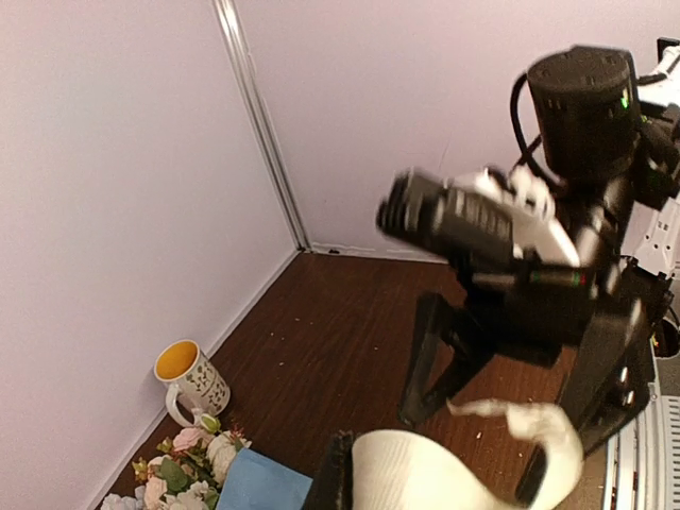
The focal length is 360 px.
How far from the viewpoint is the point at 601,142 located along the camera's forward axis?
142mm

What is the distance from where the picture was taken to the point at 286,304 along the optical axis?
0.757m

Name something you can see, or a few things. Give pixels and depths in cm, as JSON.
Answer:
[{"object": "mug", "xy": [192, 374], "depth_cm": 49.1}]

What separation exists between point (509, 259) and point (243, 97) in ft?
2.586

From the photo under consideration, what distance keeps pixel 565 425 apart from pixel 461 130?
612mm

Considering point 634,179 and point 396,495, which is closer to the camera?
point 396,495

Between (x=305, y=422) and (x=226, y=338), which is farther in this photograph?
(x=226, y=338)

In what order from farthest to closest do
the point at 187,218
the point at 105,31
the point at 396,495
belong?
1. the point at 187,218
2. the point at 105,31
3. the point at 396,495

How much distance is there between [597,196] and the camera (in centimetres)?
16.9

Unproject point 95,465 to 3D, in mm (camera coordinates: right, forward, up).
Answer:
(-450, 454, -354)

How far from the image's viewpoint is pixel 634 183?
0.603 ft

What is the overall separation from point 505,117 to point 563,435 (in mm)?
603

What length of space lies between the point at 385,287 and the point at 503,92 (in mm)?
440

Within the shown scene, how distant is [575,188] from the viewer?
177mm

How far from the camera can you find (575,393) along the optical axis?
0.108 metres

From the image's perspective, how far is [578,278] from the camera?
0.441ft

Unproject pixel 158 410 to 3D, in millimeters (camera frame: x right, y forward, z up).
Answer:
(-369, 588, -280)

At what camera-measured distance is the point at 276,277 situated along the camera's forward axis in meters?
0.852
